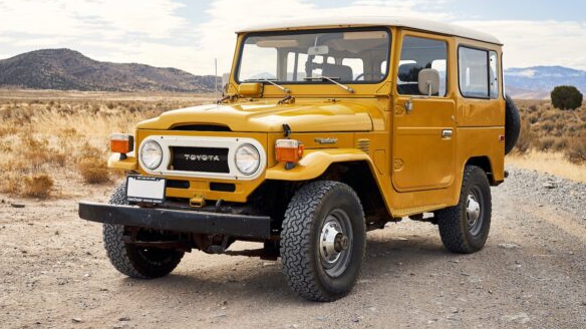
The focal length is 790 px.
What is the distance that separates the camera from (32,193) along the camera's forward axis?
1233 cm

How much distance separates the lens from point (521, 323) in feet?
19.1

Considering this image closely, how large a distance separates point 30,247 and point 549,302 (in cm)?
548

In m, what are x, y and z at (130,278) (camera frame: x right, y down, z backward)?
(-1.52, 1.07, -7.35)

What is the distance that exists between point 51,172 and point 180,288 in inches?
354

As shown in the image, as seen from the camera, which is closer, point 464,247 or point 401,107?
point 401,107

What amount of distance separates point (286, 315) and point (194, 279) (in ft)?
5.47

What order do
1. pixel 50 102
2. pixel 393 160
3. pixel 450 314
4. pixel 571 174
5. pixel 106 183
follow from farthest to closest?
pixel 50 102 > pixel 571 174 > pixel 106 183 > pixel 393 160 > pixel 450 314

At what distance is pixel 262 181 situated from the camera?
610cm

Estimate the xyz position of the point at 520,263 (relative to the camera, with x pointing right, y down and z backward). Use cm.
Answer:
(235, 102, -819)

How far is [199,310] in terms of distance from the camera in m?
6.22

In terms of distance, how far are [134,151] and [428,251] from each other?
12.4 feet

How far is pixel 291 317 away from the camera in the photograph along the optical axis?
5911 mm

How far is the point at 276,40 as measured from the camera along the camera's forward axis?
7.80 metres

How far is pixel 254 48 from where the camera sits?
798cm

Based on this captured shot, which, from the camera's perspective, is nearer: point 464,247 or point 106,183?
point 464,247

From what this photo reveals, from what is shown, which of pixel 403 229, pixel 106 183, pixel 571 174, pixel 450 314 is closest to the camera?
pixel 450 314

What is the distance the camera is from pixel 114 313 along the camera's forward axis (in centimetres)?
614

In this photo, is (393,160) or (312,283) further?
(393,160)

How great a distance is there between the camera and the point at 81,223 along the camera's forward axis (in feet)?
34.3

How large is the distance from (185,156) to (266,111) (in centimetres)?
77

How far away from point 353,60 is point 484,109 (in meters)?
2.24

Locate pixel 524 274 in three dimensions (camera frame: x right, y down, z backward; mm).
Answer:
(2225, 1057, -7607)
